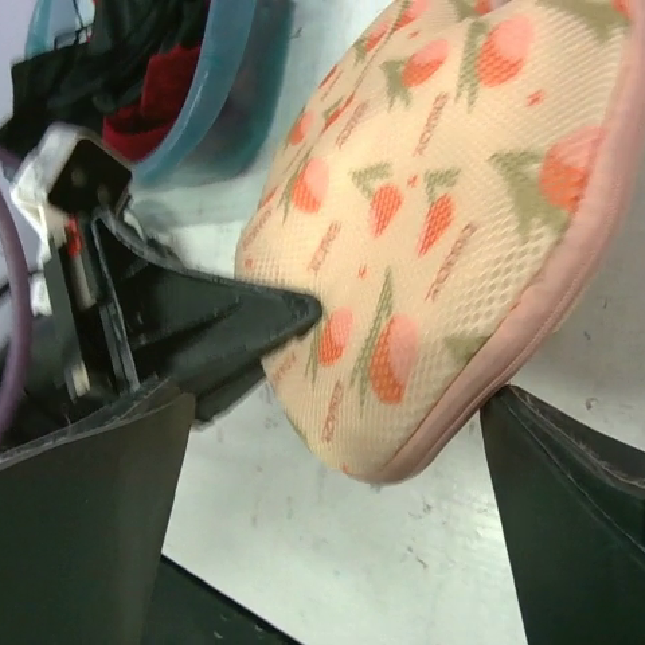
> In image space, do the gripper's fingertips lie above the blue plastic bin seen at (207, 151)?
No.
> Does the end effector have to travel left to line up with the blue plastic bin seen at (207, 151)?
Yes.
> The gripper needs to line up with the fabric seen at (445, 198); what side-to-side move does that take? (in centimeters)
Right: 3.3 centimeters.
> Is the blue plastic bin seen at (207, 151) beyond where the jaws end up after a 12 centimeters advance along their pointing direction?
Yes.
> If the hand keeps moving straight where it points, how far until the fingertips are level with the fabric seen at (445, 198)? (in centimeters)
Roughly 5.7 centimeters.
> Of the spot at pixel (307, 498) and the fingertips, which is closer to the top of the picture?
The fingertips.
